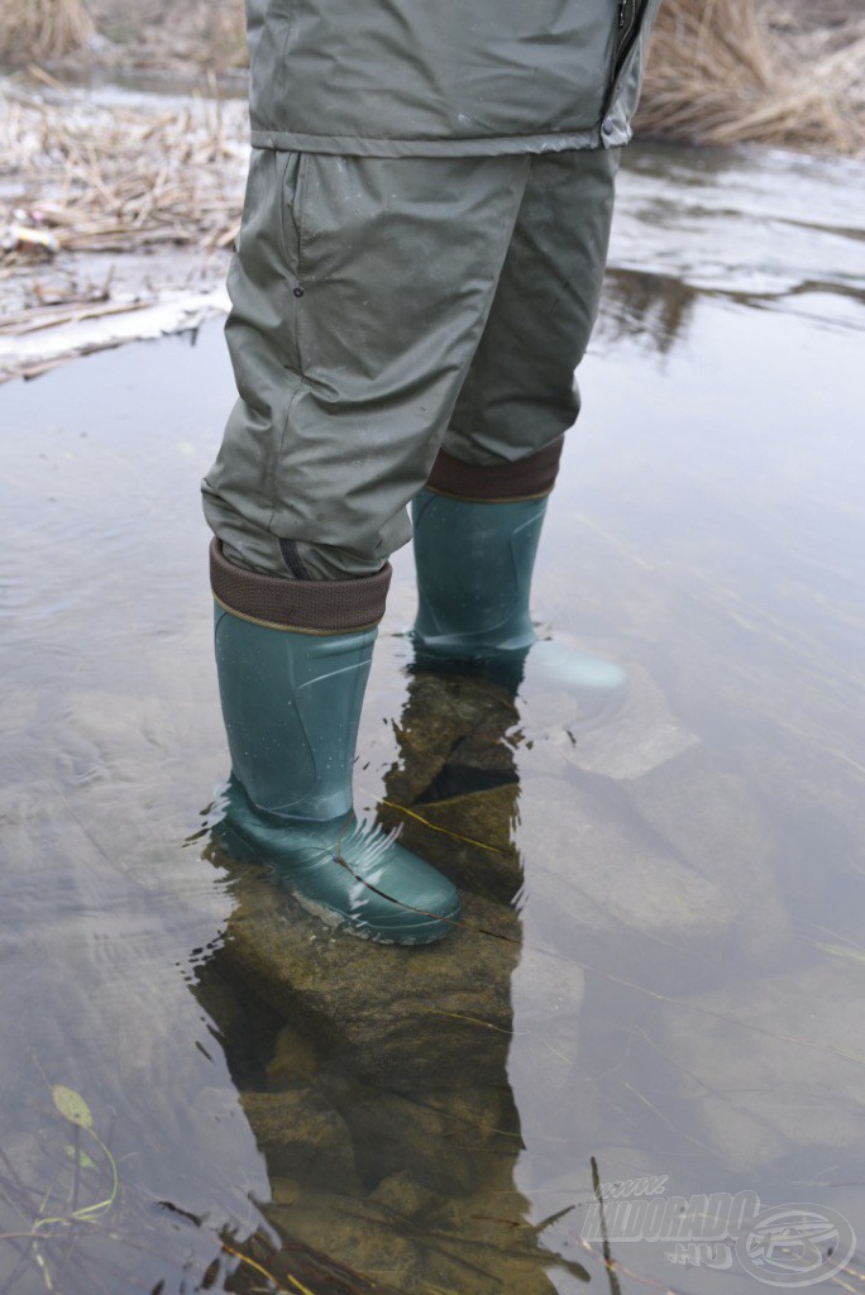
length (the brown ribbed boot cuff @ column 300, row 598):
0.17 m
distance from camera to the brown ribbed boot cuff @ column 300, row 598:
1.72 m
